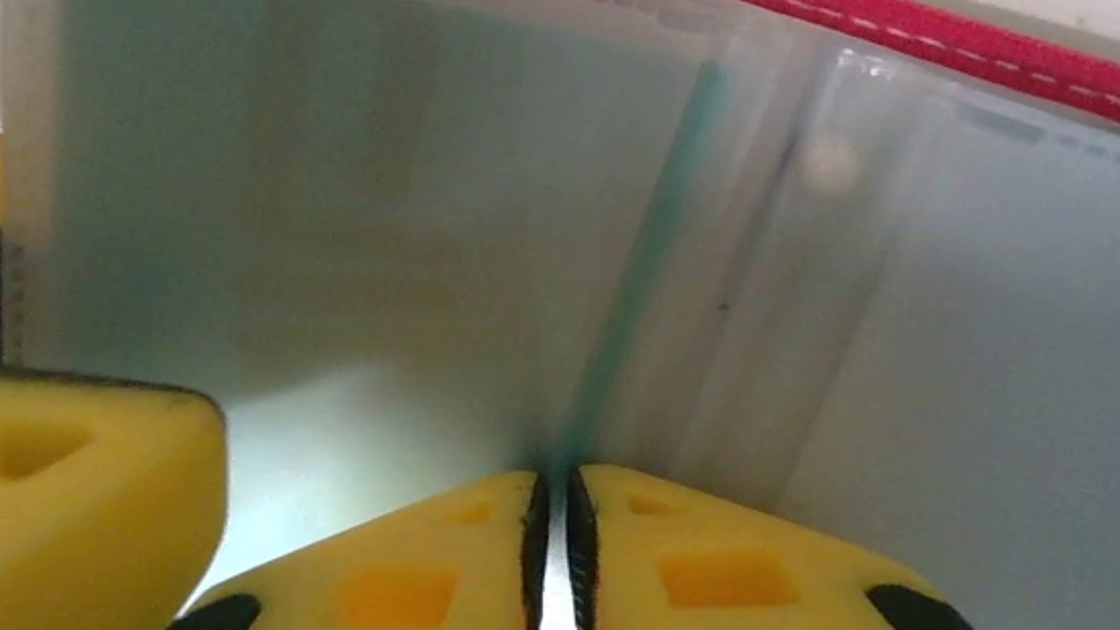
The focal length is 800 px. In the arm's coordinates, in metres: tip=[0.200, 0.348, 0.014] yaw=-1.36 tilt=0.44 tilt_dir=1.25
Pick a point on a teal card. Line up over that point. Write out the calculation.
Teal card: at (643, 244)
Where the gripper would land: (560, 501)
Error right in the image ≈ 0.010 m
Error up in the image ≈ 0.034 m
Image right, in the arm's axes = (cos(yaw), sin(yaw)) = (cos(-1.36), sin(-1.36)) = (0.209, -0.978)
Image up, in the arm's axes = (-sin(yaw), cos(yaw)) = (0.978, 0.209)
Move = error right × image right + error up × image up = 0.010 × (0.209, -0.978) + 0.034 × (0.978, 0.209) = (0.035, -0.003) m
New position = tip + move = (0.200, 0.348) + (0.035, -0.003) = (0.235, 0.345) m
Distance to move = √(0.035² + (-0.003)²) = 0.035 m
Already lined up (within 0.02 m)? 0.035 ≥ 0.02, so no
